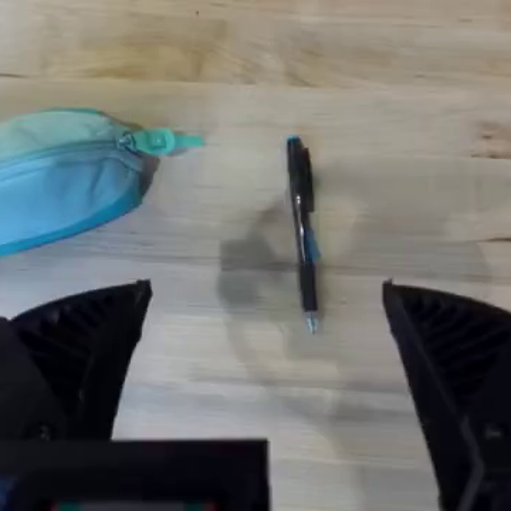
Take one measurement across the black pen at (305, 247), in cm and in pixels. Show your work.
True size ≈ 14.5 cm
Endpoints: (297, 136), (312, 330)
Apparent size = √((312 − 297)² + (330 − 136)²) = 195 px
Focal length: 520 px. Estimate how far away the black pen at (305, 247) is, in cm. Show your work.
Distance = focal length × true size / apparent size = 520 × 14.5 / 195 = 38.7 cm
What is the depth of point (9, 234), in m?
0.364
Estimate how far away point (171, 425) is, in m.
0.409
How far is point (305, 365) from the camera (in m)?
0.399
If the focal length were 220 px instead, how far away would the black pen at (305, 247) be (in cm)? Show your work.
Distance = focal length × true size / apparent size = 220 × 14.5 / 195 = 16.4 cm
